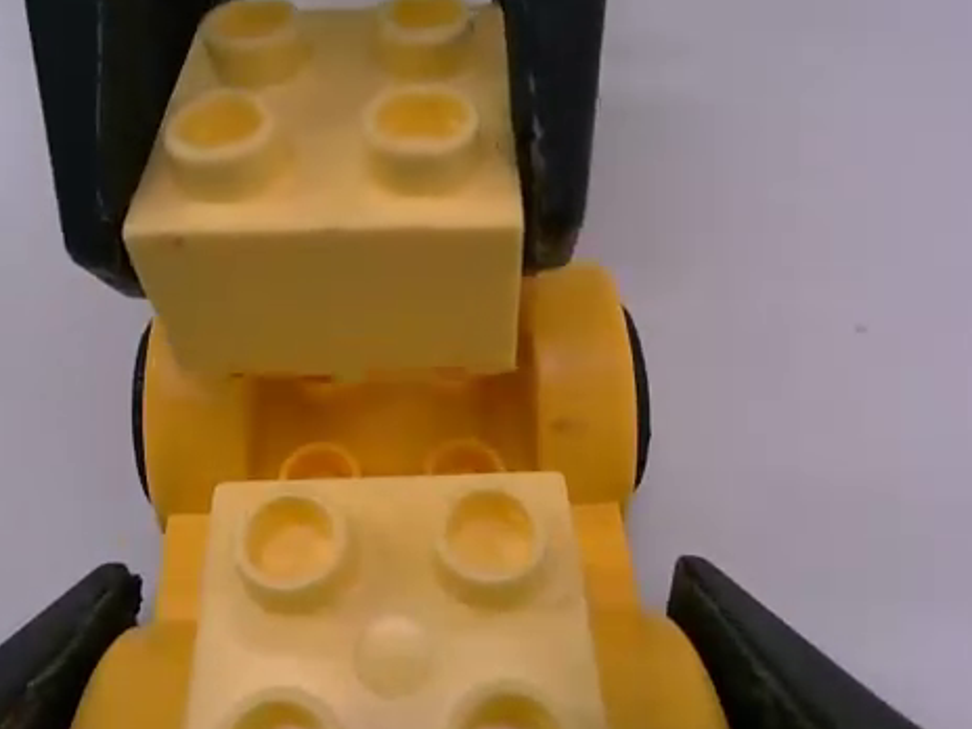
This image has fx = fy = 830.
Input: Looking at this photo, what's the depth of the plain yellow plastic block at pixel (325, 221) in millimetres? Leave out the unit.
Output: 68
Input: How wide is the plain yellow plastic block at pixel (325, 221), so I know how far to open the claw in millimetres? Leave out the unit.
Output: 33
